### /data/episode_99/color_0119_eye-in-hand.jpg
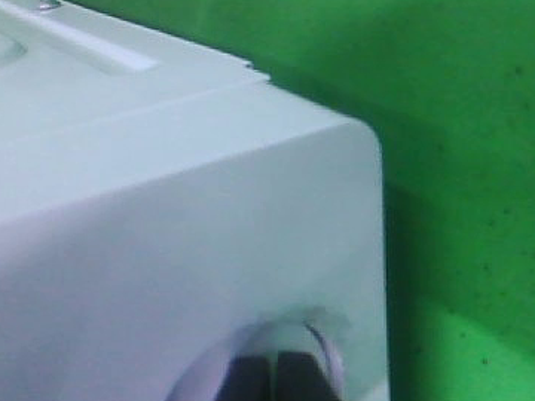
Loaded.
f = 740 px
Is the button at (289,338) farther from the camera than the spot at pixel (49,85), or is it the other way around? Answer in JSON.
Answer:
{"answer": "spot at pixel (49,85)"}
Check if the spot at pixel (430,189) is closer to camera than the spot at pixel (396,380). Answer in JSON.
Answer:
{"answer": true}
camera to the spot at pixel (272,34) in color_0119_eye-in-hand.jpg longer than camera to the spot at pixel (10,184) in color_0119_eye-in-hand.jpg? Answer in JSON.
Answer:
{"answer": true}
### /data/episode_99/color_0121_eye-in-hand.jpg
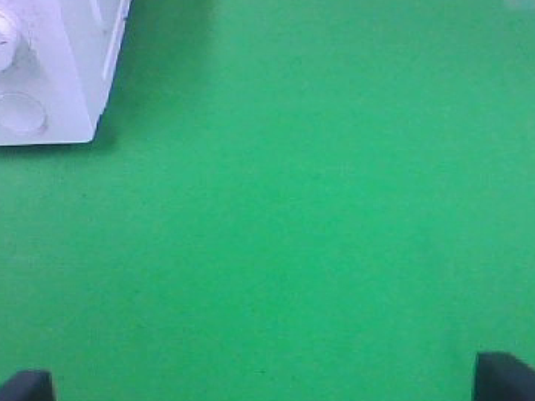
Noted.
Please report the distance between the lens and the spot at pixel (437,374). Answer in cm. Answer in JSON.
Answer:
{"answer_cm": 41}
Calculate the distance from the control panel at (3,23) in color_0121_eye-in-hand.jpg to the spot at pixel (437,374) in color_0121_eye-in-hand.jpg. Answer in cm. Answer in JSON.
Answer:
{"answer_cm": 32}
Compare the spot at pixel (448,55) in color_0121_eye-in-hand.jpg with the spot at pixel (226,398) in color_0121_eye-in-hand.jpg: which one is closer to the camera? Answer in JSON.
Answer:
{"answer": "spot at pixel (226,398) in color_0121_eye-in-hand.jpg"}
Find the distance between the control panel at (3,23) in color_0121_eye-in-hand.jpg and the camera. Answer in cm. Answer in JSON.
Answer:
{"answer_cm": 45}
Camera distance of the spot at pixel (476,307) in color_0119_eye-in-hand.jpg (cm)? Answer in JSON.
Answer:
{"answer_cm": 13}
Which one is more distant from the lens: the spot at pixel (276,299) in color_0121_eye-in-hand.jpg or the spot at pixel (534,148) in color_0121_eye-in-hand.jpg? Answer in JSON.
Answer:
{"answer": "spot at pixel (534,148) in color_0121_eye-in-hand.jpg"}
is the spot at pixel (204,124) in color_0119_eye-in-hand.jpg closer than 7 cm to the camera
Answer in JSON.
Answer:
{"answer": false}
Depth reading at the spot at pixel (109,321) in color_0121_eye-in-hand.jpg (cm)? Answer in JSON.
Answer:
{"answer_cm": 44}
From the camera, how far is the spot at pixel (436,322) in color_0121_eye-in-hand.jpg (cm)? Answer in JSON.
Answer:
{"answer_cm": 43}
